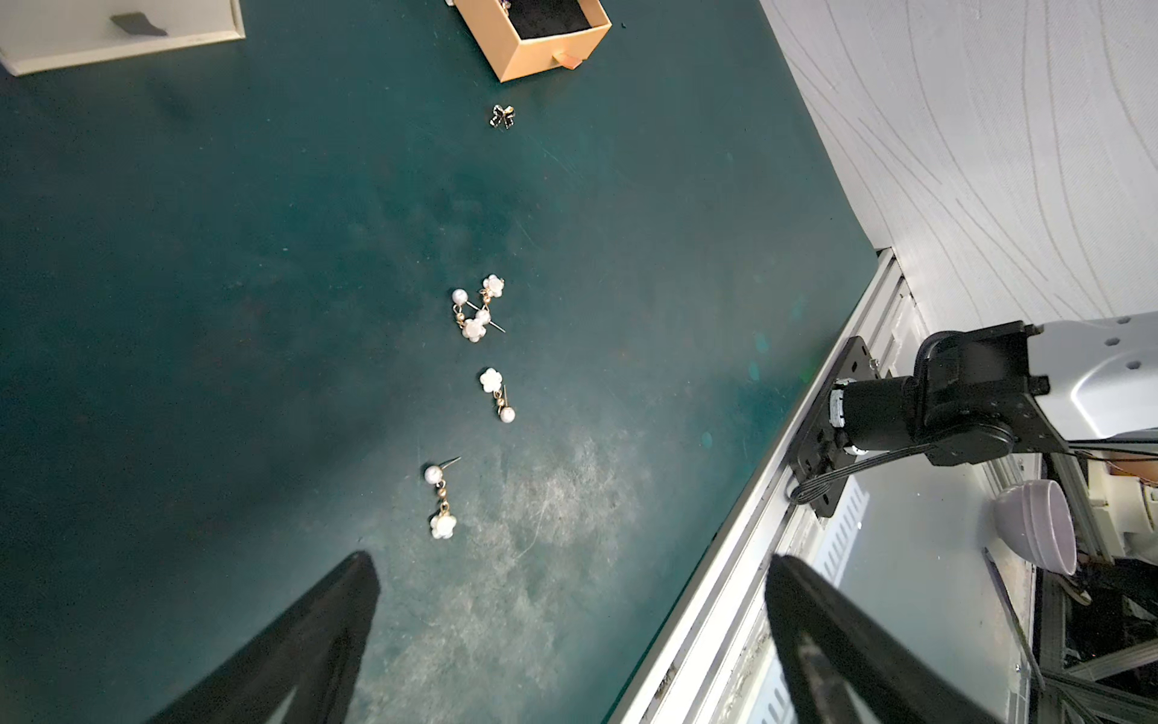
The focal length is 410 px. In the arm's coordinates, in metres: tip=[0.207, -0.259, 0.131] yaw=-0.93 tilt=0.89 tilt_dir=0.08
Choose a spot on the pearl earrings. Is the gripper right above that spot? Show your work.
Pearl earrings: at (477, 316)
Spot straight below the gripper: (438, 521)
Error right in the picture ≈ 0.012 m
Error up in the picture ≈ 0.098 m
Picture right, in the arm's axes = (cos(yaw), sin(yaw)) = (cos(-0.93), sin(-0.93)) = (0.598, -0.802)
Picture up, in the arm's axes = (-sin(yaw), cos(yaw)) = (0.802, 0.598)
Move = error right * picture right + error up * picture up = 0.012 * (0.598, -0.802) + 0.098 * (0.802, 0.598) = (0.086, 0.049) m
New position = tip + move = (0.207, -0.259) + (0.086, 0.049) = (0.293, -0.210) m
Distance to move = sqrt(0.086^2 + 0.049^2) = 0.099 m
Lined up (within 0.02 m)? 0.099 >= 0.02, so no
